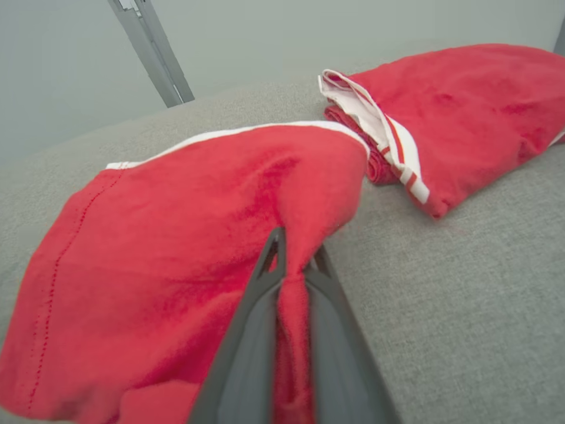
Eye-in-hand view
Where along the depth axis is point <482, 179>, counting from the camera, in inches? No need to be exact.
7
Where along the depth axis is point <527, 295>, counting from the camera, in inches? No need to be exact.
5
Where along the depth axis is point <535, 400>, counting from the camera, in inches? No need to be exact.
4
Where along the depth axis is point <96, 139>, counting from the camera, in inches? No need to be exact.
14
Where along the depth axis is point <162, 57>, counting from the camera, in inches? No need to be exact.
24
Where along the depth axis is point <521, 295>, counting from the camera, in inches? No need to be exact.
5
